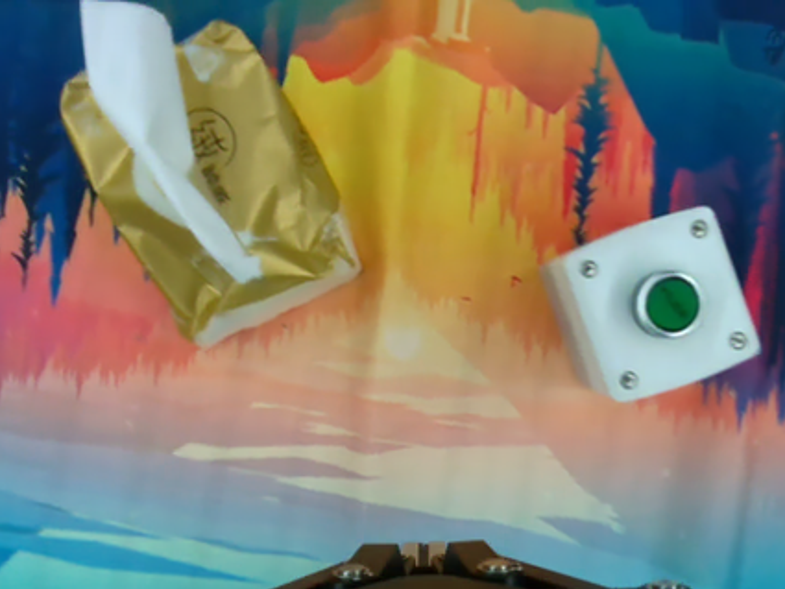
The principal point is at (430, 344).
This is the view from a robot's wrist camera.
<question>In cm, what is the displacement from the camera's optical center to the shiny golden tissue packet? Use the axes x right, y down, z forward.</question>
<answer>-7.6, -7.6, 37.5</answer>
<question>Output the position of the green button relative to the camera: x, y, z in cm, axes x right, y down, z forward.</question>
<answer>10.3, -1.7, 35.7</answer>
